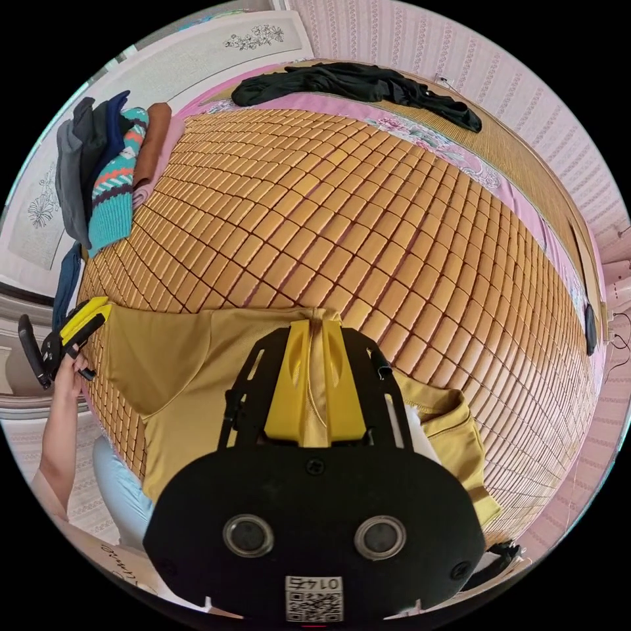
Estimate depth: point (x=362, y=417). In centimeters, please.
Approximately 6.3 centimeters
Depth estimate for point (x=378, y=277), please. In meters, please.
Approximately 0.184 meters
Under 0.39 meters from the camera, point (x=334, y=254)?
Yes
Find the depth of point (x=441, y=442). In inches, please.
Approximately 6.2 inches
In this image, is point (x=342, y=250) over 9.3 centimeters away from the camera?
Yes
